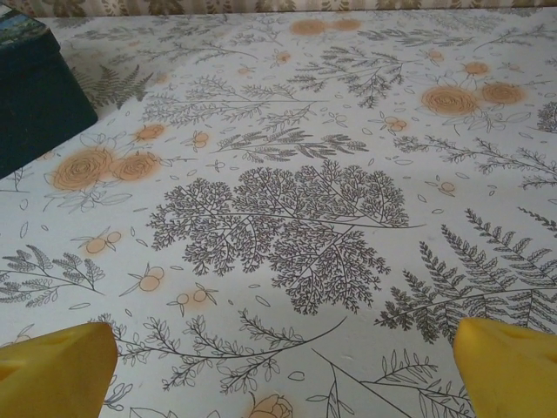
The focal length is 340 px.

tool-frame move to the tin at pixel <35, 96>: left by 17.6 cm; up by 4.3 cm; forward by 18.5 cm
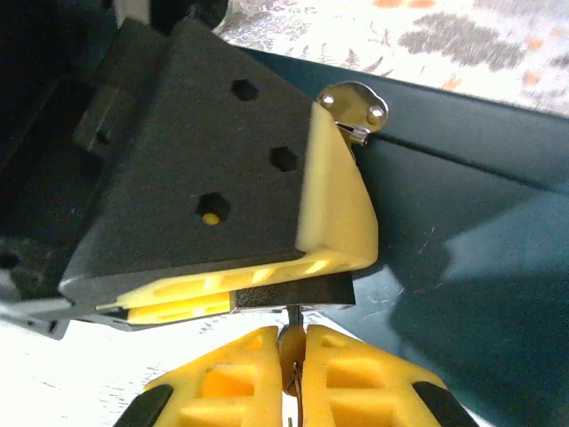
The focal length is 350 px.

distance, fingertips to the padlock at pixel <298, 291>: 2.0 cm
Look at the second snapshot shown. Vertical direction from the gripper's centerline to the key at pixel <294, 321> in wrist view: up
